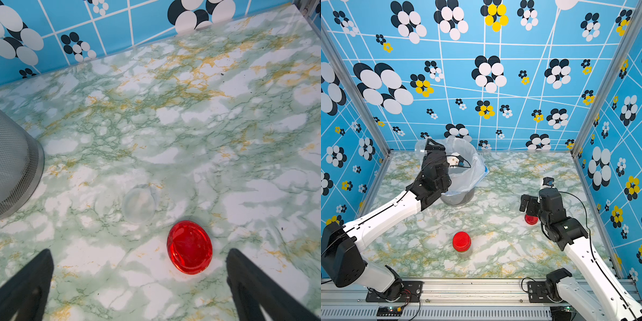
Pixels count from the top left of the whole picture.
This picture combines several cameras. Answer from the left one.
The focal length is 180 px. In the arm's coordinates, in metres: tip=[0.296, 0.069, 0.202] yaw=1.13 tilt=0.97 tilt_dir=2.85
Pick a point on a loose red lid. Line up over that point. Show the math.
Loose red lid: pixel (189, 247)
Going straight down, the gripper lands at: (165, 260)
Gap right in the image: about 0.036 m
Gap up in the image: about 0.016 m
Image right, in the arm's axes = (cos(yaw), sin(yaw)) = (cos(1.13), sin(1.13)) = (0.427, 0.904)
Image up, in the arm's axes = (-sin(yaw), cos(yaw)) = (-0.904, 0.427)
Move = gap right * image right + gap up * image up = 0.036 * (0.427, 0.904) + 0.016 * (-0.904, 0.427) = (0.001, 0.039) m
New position = tip + move = (0.296, 0.069) + (0.001, 0.039) = (0.297, 0.108) m
Distance to move = sqrt(0.001^2 + 0.039^2) = 0.039 m
Lined up already (within 0.02 m)? 0.039 >= 0.02, so no
